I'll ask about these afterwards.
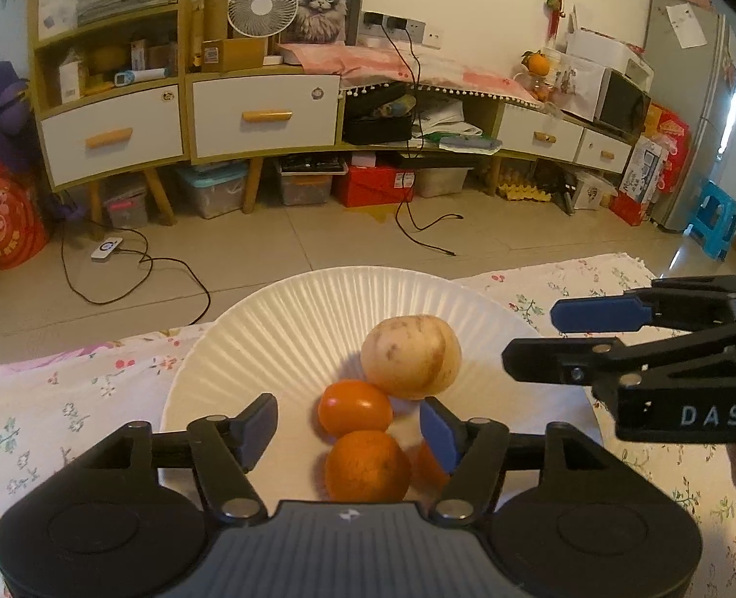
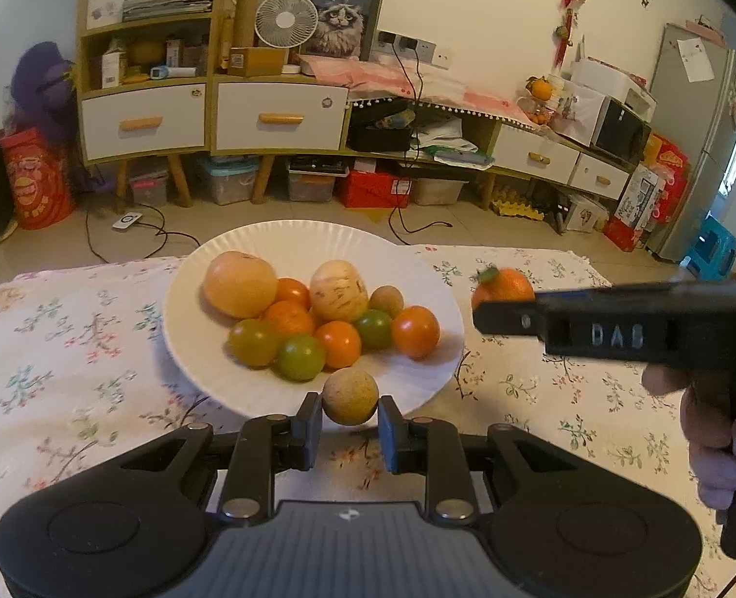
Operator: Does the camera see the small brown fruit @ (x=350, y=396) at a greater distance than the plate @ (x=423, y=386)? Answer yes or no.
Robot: No
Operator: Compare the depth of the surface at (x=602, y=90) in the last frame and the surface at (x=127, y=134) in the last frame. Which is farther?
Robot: The surface at (x=602, y=90) in the last frame
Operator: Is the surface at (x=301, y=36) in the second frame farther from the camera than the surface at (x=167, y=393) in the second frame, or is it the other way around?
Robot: The surface at (x=301, y=36) in the second frame
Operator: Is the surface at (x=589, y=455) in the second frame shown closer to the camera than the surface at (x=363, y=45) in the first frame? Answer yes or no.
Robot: Yes
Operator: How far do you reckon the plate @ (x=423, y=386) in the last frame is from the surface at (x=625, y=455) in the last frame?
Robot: 206 mm
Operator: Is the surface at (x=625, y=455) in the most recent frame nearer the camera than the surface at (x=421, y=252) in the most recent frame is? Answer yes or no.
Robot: Yes
